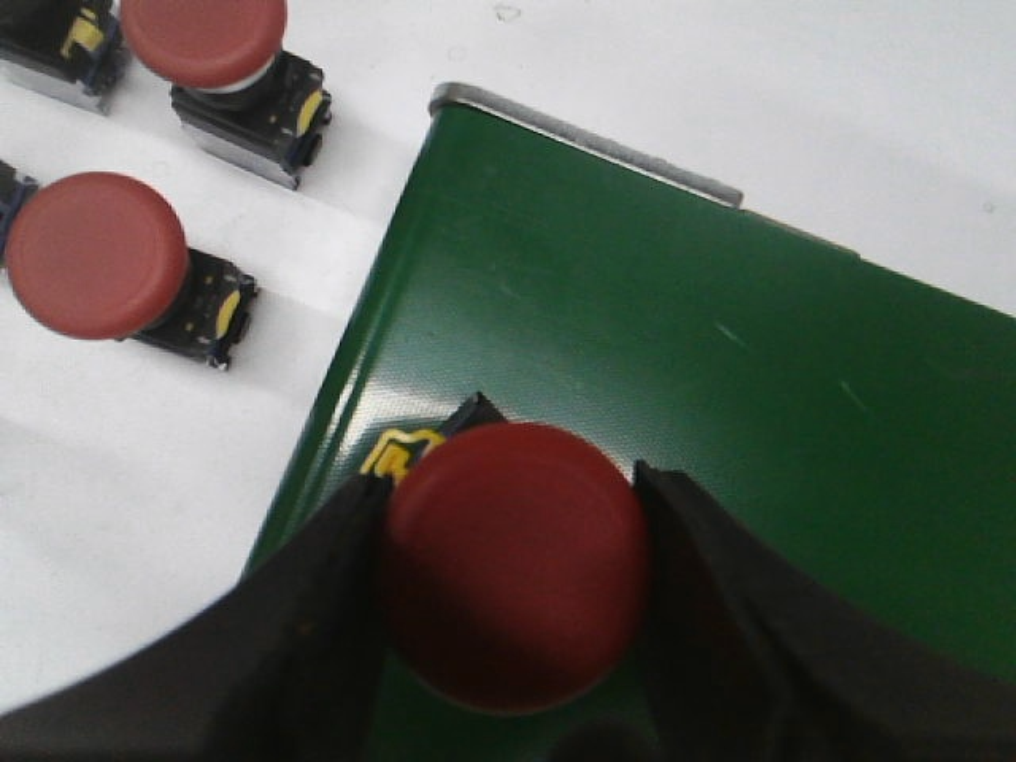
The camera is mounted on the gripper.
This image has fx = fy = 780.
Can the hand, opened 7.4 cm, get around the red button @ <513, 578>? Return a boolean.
true
